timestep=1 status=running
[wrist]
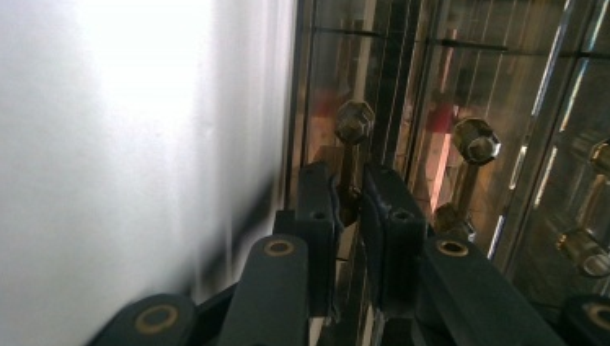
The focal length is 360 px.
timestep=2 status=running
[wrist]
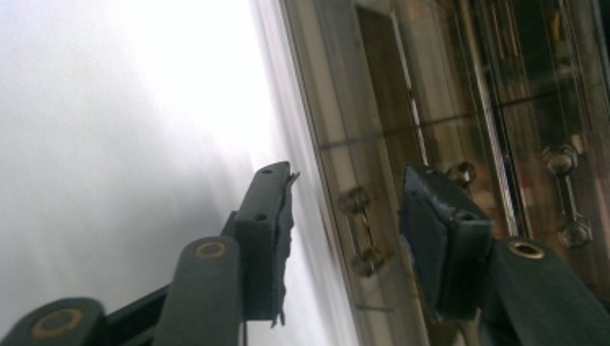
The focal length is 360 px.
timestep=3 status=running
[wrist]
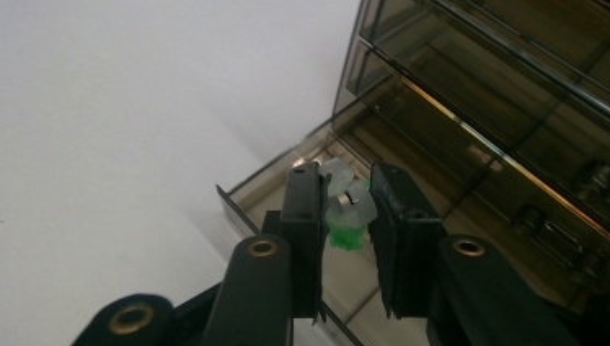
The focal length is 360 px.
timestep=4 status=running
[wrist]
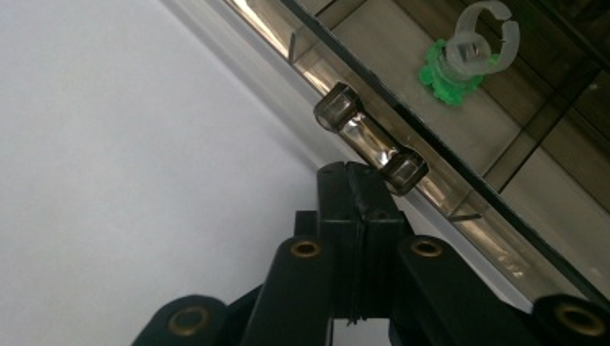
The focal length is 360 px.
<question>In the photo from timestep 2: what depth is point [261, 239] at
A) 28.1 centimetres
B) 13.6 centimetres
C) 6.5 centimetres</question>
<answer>C</answer>
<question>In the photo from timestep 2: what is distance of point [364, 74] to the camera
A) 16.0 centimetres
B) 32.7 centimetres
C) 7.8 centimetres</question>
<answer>A</answer>
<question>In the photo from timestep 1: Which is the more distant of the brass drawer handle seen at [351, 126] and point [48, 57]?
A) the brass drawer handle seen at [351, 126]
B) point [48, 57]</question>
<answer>A</answer>
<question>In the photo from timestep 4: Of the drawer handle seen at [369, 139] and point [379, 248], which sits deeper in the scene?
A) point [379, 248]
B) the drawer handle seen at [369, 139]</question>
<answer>B</answer>
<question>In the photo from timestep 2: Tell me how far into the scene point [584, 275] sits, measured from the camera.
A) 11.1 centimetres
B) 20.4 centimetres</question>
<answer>A</answer>
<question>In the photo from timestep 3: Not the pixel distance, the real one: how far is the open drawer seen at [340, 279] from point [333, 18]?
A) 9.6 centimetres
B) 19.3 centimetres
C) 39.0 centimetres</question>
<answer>B</answer>
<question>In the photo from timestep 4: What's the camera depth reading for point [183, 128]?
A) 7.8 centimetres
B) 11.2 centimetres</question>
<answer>B</answer>
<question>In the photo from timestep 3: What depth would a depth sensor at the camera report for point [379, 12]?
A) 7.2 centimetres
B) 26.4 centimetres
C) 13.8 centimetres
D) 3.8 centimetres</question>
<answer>C</answer>
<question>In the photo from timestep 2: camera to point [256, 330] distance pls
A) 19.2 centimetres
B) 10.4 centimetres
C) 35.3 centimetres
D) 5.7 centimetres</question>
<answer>B</answer>
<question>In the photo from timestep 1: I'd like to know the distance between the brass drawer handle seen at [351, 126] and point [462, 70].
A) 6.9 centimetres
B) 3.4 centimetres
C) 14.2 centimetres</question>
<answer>B</answer>
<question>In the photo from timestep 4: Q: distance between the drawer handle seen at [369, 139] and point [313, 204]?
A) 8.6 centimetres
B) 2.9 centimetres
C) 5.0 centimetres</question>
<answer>B</answer>
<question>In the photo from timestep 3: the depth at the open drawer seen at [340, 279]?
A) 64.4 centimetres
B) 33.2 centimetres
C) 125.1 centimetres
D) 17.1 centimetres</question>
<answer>D</answer>
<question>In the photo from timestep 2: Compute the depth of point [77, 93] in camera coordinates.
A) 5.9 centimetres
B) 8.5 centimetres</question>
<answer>B</answer>
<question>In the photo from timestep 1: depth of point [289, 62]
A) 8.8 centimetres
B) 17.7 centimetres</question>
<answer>A</answer>
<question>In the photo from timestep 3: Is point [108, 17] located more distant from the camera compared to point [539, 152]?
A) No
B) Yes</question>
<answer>B</answer>
